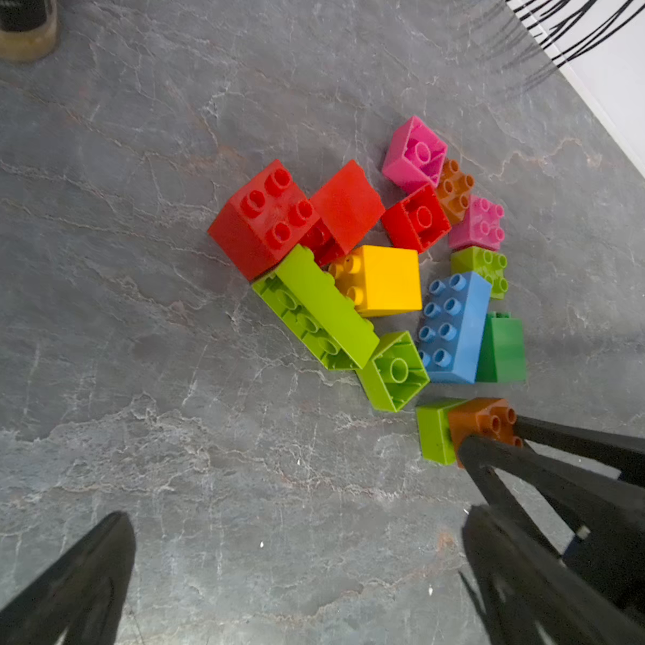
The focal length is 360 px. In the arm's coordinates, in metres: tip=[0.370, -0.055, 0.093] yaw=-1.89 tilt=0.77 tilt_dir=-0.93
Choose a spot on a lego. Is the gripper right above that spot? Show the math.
Lego: pixel (296, 289)
Where the gripper would land: (205, 461)
Offset right in the picture ≈ 0.031 m
Offset up in the picture ≈ 0.073 m
Picture right, in the arm's axes = (cos(yaw), sin(yaw)) = (cos(-1.89), sin(-1.89)) = (-0.314, -0.949)
Picture up, in the arm's axes = (-sin(yaw), cos(yaw)) = (0.949, -0.314)
Move = offset right * picture right + offset up * picture up = 0.031 * (-0.314, -0.949) + 0.073 * (0.949, -0.314) = (0.060, -0.052) m
New position = tip + move = (0.370, -0.055) + (0.060, -0.052) = (0.430, -0.107) m
Distance to move = sqrt(0.060^2 + (-0.052)^2) = 0.079 m
Lined up (within 0.02 m)? 0.079 >= 0.02, so no
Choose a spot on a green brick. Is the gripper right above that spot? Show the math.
Green brick: pixel (393, 377)
Where the gripper would land: (205, 461)
Offset right in the picture ≈ 0.097 m
Offset up in the picture ≈ 0.036 m
Picture right, in the arm's axes = (cos(yaw), sin(yaw)) = (cos(-1.89), sin(-1.89)) = (-0.314, -0.949)
Picture up, in the arm's axes = (-sin(yaw), cos(yaw)) = (0.949, -0.314)
Move = offset right * picture right + offset up * picture up = 0.097 * (-0.314, -0.949) + 0.036 * (0.949, -0.314) = (0.004, -0.103) m
New position = tip + move = (0.370, -0.055) + (0.004, -0.103) = (0.374, -0.158) m
Distance to move = sqrt(0.004^2 + (-0.103)^2) = 0.103 m
Lined up (within 0.02 m)? 0.103 >= 0.02, so no
